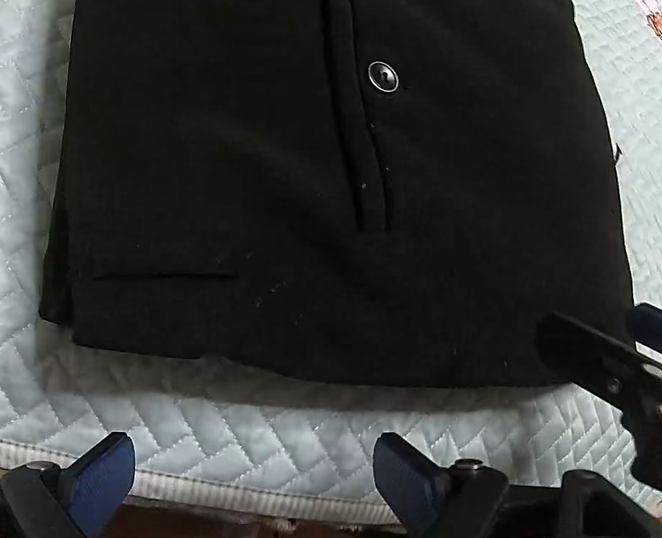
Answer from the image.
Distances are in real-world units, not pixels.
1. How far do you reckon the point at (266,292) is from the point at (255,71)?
10.0 cm
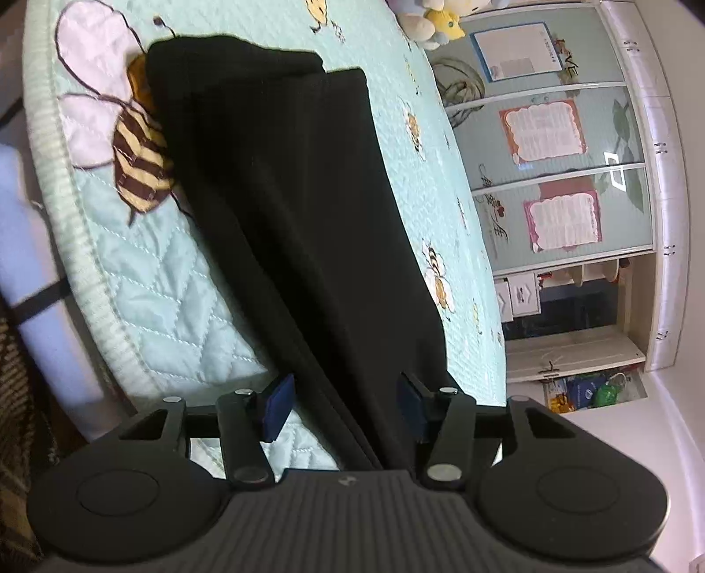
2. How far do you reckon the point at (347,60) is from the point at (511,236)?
249.1 cm
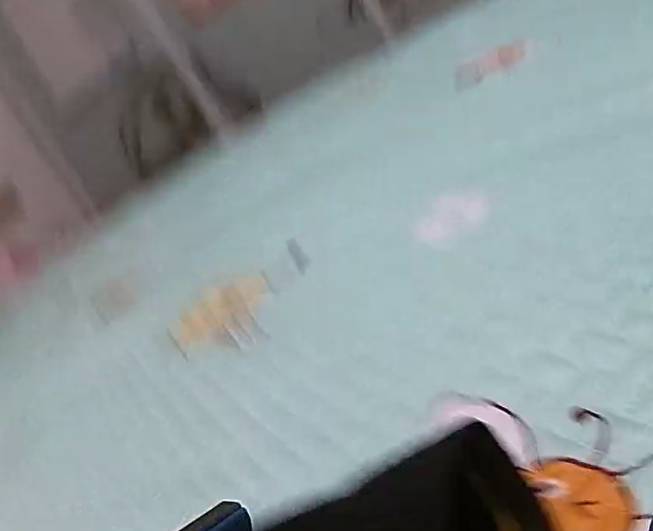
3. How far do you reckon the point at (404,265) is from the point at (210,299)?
25.2 cm
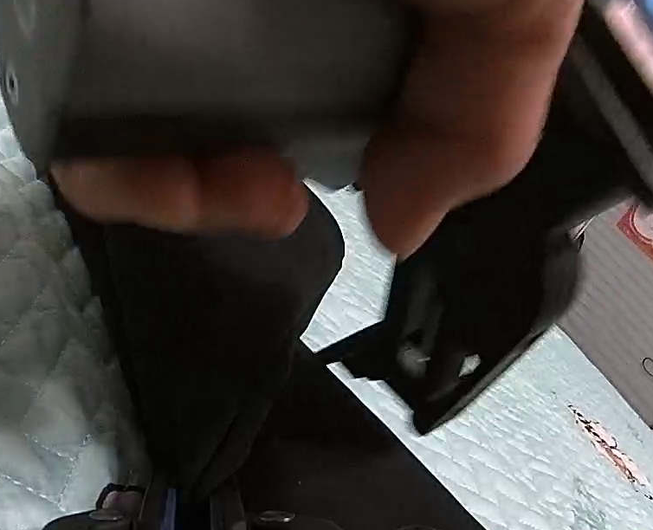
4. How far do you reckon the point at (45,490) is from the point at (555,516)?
29.8 cm
